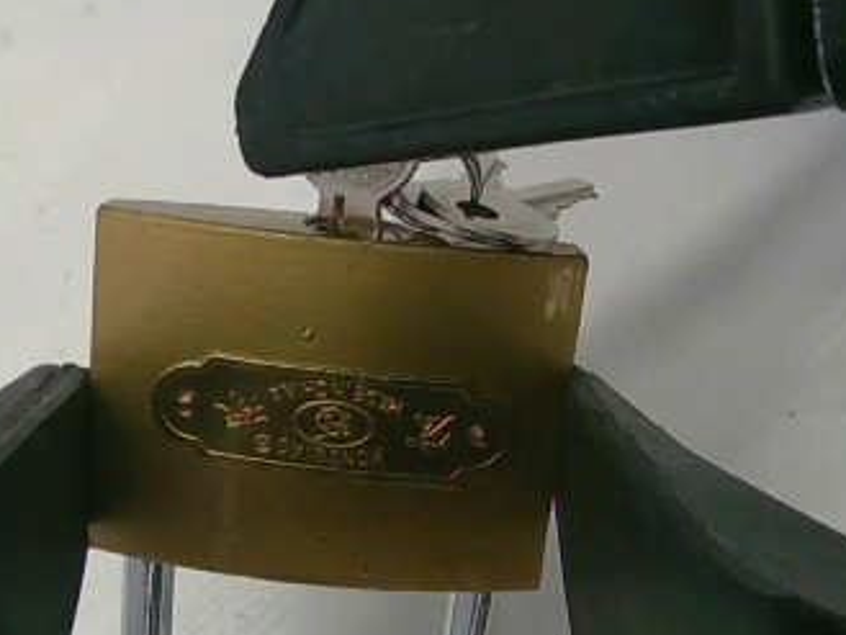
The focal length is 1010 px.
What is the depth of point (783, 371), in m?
0.227
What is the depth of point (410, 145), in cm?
12.0
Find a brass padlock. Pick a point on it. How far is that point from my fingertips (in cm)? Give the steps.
Where the fingertips would meet: pixel (327, 384), depth ~ 15.0 cm
Brass padlock: pixel (333, 407), depth ~ 13.5 cm
Ahead = object depth - fingertip depth = 13.5 - 15.0 = -1.5 cm
Right of the fingertips ~ 0.1 cm
Down from the fingertips ~ 0.2 cm
Straight-line distance = sqrt(ahead**2 + right**2 + down**2) = sqrt((-1.5)**2 + 0.1**2 + 0.2**2) = 1.5 cm
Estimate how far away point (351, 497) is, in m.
0.137
